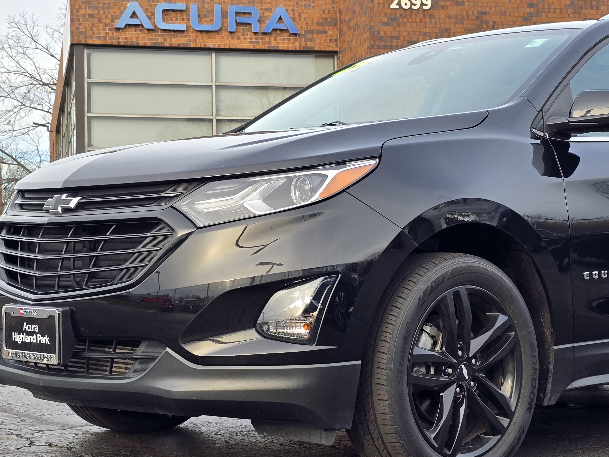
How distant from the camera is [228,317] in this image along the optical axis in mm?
2784

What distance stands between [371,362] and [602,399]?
2604 millimetres

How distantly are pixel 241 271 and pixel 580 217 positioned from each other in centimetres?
140

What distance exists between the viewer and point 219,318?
278 cm

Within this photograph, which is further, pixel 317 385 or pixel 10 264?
pixel 10 264

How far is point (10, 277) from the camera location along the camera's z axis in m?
3.32

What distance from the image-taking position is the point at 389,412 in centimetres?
287

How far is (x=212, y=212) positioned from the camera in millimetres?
2829

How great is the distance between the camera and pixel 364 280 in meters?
2.82

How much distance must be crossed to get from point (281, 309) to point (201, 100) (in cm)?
1787

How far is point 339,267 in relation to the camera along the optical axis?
2781 mm

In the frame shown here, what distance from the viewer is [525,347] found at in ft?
10.7

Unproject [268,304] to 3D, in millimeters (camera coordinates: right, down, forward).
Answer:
(-110, 232, 2773)

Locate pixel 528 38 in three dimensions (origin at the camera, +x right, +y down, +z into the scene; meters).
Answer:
(0.99, -0.84, 4.01)

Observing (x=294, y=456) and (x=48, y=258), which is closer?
(x=48, y=258)

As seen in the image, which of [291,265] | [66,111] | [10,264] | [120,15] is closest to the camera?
[291,265]

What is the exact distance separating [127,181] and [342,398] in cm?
98

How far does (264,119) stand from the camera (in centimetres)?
452

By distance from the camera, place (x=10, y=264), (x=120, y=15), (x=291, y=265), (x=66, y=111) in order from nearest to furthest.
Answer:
1. (x=291, y=265)
2. (x=10, y=264)
3. (x=120, y=15)
4. (x=66, y=111)

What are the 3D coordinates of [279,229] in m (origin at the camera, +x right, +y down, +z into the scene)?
(-0.08, 0.00, 2.77)

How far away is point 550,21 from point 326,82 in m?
16.6

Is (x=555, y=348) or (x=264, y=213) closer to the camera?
(x=264, y=213)

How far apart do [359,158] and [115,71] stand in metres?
17.9
